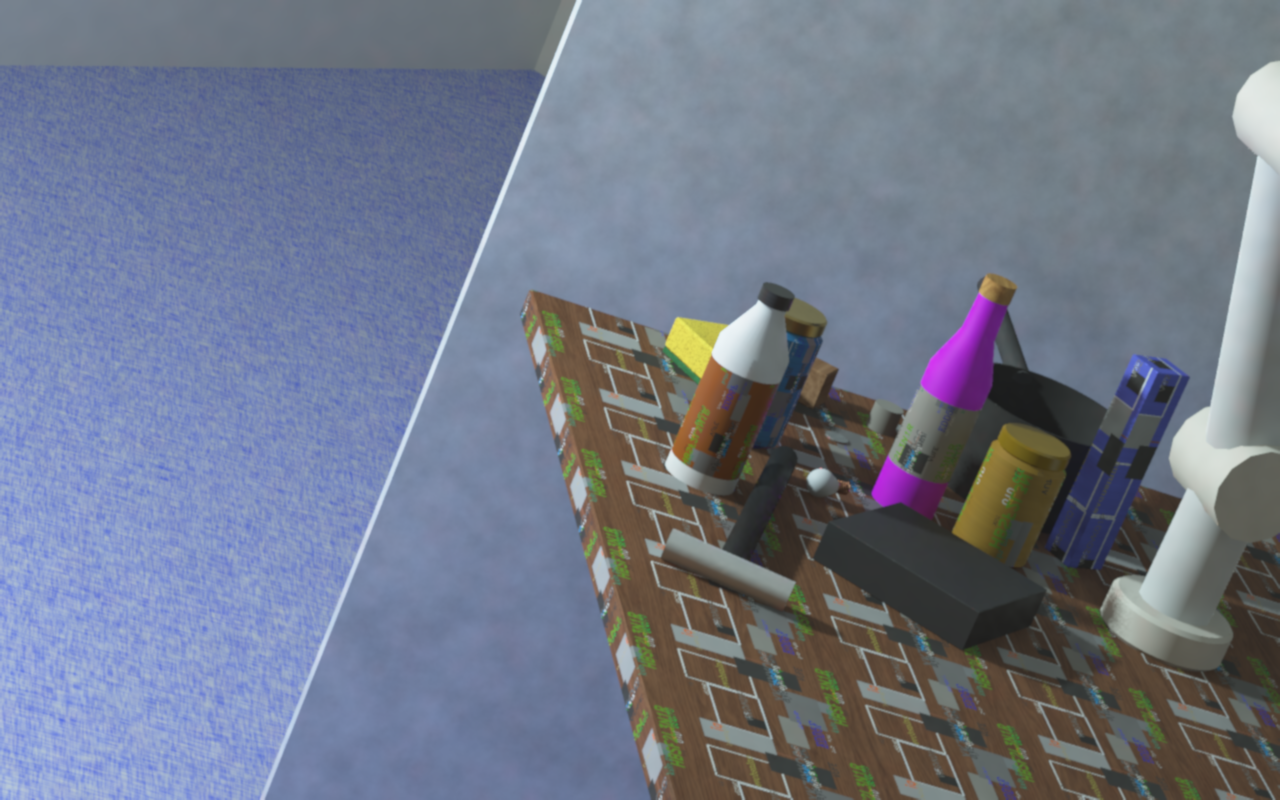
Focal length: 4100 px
- How far is the box at <929, 575> to the surface at <56, 27> in meters? Number only.
= 3.20
- distance from camera to the surface at <56, 27> in meters? Number only.
= 6.37
- distance from camera to the surface at <1014, 419> in meters? Number only.
= 3.77
- Farther one, the surface at <549, 595> or the box at <929, 575>?
= surface at <549, 595>
- Is the separation between the hammer at <742, 540> and the camera under 1.6 meters?
= no
- Find the depth of the bottle at <733, 396>. I need it in meters. Number only.
= 3.54
- camera to the surface at <747, 382> distance pls
I need it in meters. Number only.
= 3.53
- Taking 1.6 meters as the threshold, is the surface at <994, 490> beyond it from the camera?
= yes
